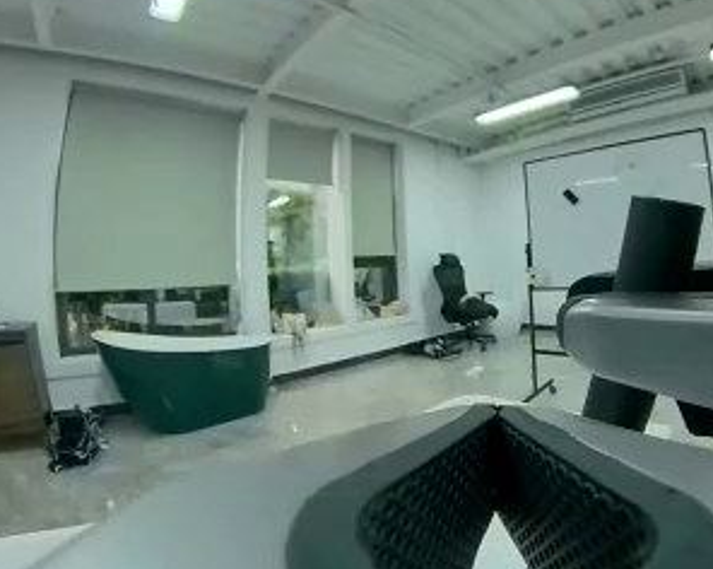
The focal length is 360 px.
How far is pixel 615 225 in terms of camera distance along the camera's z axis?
175.5cm

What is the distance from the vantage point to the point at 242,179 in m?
3.493

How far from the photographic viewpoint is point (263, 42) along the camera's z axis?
279.5 centimetres

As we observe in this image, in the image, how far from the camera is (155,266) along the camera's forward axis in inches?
125.86

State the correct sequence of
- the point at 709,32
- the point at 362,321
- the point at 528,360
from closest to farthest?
1. the point at 709,32
2. the point at 528,360
3. the point at 362,321

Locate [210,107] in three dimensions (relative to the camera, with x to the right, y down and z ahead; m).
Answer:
(-1.447, -1.577, 3.302)

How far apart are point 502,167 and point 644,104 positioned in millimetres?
2189

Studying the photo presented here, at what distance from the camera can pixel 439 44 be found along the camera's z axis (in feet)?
8.789

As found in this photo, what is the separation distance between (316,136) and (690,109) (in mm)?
4062

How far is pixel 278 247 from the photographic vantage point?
12.616ft

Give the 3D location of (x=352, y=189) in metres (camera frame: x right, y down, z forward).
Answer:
(-0.070, -1.078, 4.186)

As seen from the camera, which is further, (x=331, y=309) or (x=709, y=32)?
(x=331, y=309)

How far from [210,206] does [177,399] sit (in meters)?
1.700

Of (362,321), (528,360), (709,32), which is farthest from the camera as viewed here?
(362,321)

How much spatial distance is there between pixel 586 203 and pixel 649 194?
1.322 feet

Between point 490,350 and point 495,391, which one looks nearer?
point 495,391

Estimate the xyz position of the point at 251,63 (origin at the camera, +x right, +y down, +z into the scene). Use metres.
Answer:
(-1.076, -1.946, 3.127)

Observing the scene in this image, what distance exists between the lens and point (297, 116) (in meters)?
3.707

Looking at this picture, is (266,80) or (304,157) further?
(304,157)

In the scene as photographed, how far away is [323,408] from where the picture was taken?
9.622ft

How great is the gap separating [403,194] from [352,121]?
1.057m

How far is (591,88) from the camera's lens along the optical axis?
107.10 inches

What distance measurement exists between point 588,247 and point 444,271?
8.169ft
